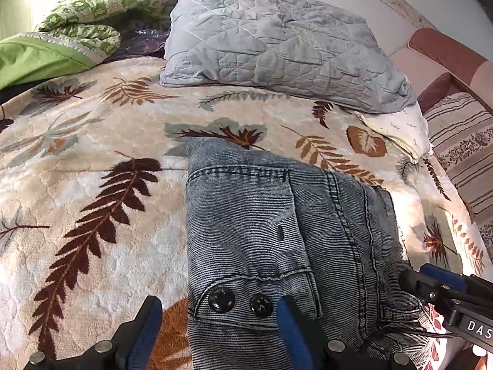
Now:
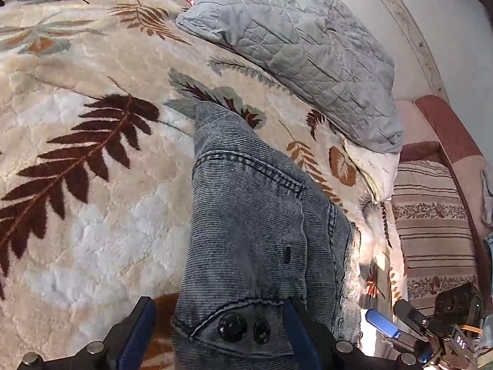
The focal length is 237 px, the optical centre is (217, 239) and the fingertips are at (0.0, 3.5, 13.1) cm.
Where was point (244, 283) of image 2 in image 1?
[228, 262]
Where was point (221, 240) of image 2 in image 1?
[203, 234]
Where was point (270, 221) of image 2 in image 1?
[258, 209]
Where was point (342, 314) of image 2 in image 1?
[379, 277]
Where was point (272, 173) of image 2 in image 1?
[248, 170]
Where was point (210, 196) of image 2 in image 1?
[192, 206]
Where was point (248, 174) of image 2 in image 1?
[222, 179]
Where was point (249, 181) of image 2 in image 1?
[225, 184]
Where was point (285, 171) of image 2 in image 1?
[262, 164]
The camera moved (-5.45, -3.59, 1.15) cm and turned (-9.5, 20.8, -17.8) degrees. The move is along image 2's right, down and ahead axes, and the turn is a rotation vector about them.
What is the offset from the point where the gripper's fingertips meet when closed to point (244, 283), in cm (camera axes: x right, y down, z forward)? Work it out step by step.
Match in image 1: (228, 262)
Lens distortion: small
With the camera's turn undone = (228, 262) rotated by (9.5, -20.8, 17.8) degrees = (139, 211)
Shift in x = 139 - 244 = -105 px
Pixels from centre = 139 - 217 = -78 px
Depth = (focal length × move right - pixels from centre × move ahead) / shift = (237 × (-5.45) - (-78) × 1.15) / (-105) = (-1291.65 - (-89.7)) / (-105) = -1201.95 / (-105) = 11.4 cm
Right of the camera = (x - centre x) × depth / focal length = (244 - 217) × 11.4 / 237 = 1.3 cm
Down from the camera = (y - centre y) × depth / focal length = (283 - 239) × 11.4 / 237 = 2.1 cm
From the fingertips = (right, down, depth) - fingertips = (1.3, 2.1, 11.4) - (0.0, 3.5, 13.1) = (1.3, -1.4, -1.7) cm
Between the fingers? maybe
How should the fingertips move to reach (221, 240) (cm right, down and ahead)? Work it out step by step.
Match in image 1: (203, 234)
Lens distortion: small
With the camera's turn undone = (203, 234) rotated by (9.5, -20.8, 17.8) degrees = (120, 173)
Shift in x = 120 - 221 = -101 px
Pixels from centre = 120 - 217 = -97 px
Depth = (focal length × move right - pixels from centre × move ahead) / shift = (237 × (-5.45) - (-97) × 1.15) / (-101) = (-1291.65 - (-111.55)) / (-101) = -1180.1 / (-101) = 11.7 cm
Right of the camera = (x - centre x) × depth / focal length = (221 - 217) × 11.7 / 237 = 0.2 cm
Down from the camera = (y - centre y) × depth / focal length = (240 - 239) × 11.7 / 237 = 0.0 cm
From the fingertips = (right, down, depth) - fingertips = (0.2, 0.0, 11.7) - (0.0, 3.5, 13.1) = (0.2, -3.5, -1.4) cm
Between the fingers? no
